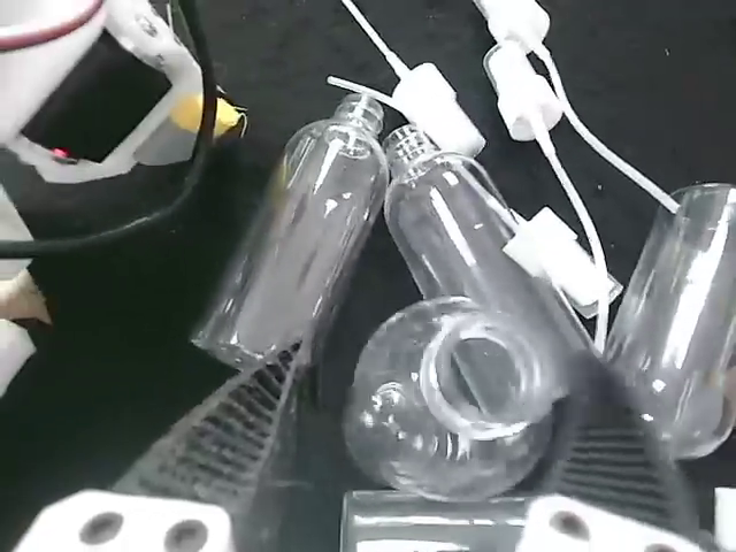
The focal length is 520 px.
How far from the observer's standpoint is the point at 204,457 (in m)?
0.092

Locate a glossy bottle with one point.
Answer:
[460, 403]

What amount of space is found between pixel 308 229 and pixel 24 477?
0.400ft

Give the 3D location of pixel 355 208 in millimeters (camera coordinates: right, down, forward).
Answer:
(-2, -21, 171)

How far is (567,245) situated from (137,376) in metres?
0.158

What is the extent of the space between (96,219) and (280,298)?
0.093 m

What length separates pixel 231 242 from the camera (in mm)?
200

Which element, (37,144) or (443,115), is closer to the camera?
(37,144)

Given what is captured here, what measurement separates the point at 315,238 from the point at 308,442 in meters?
0.070

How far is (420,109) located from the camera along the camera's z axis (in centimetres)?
20.7

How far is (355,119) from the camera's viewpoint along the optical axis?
0.184 metres

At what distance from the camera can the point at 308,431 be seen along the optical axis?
179 millimetres

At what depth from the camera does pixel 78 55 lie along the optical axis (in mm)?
107

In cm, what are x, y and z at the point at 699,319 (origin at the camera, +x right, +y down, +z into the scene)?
(10.8, 1.5, 16.8)

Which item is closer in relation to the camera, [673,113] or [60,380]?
[60,380]

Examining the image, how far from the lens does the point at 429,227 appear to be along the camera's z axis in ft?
0.576

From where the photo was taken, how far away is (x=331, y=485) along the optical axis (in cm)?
17.3

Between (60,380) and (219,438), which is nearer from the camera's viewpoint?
(219,438)
